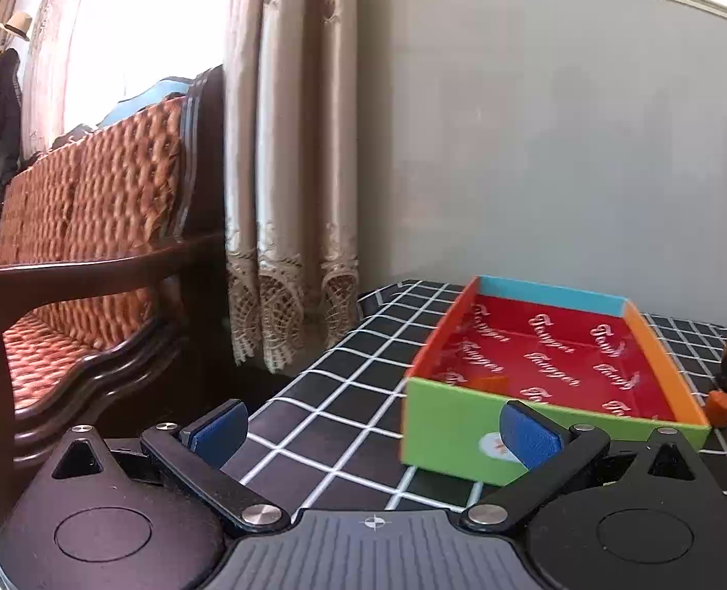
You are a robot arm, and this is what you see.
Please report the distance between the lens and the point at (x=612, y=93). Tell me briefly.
17.2 inches or so.
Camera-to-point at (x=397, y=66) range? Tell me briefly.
Roughly 22.3 inches from the viewpoint.
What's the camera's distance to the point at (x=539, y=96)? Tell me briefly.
Around 19.3 inches.
